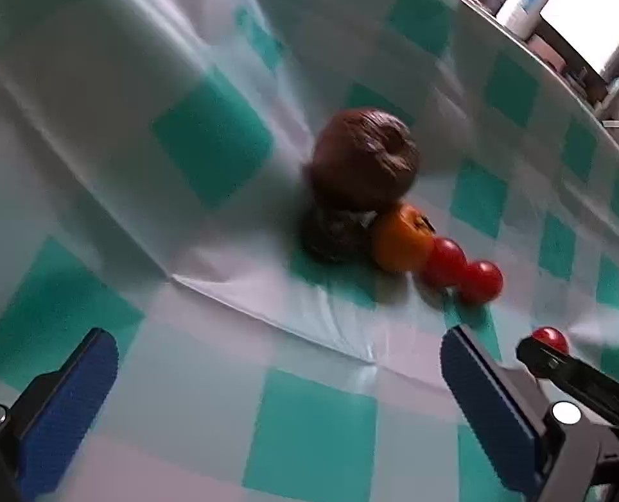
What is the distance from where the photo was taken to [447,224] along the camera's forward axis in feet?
0.982

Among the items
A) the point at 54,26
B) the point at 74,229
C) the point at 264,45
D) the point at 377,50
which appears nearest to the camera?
the point at 54,26

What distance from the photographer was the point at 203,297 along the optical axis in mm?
174

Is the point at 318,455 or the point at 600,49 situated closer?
the point at 318,455

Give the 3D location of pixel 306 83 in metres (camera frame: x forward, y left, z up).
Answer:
(0.264, 0.001, 0.119)

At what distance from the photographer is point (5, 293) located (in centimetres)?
10.1

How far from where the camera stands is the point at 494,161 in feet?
1.033

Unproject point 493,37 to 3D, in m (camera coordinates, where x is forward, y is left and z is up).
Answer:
(0.295, -0.173, 0.190)

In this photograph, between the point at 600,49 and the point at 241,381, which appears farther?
the point at 600,49

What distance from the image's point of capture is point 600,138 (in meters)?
0.348

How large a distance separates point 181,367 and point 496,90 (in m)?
0.330

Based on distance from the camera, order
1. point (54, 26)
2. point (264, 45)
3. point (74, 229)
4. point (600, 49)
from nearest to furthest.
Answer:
point (54, 26) → point (74, 229) → point (264, 45) → point (600, 49)

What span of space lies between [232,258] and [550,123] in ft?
1.092

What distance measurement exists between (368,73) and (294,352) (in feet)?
0.691

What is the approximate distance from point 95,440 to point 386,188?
0.629 ft

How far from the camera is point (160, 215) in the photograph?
15.8cm

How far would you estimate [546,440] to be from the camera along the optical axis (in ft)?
0.207

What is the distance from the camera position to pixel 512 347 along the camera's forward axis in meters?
0.272

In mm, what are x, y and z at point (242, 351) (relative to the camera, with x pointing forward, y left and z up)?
(167, 29, -44)

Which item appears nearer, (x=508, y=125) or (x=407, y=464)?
(x=407, y=464)

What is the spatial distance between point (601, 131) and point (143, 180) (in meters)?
0.464

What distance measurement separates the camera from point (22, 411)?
0.204 ft

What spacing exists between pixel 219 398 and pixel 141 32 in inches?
5.60
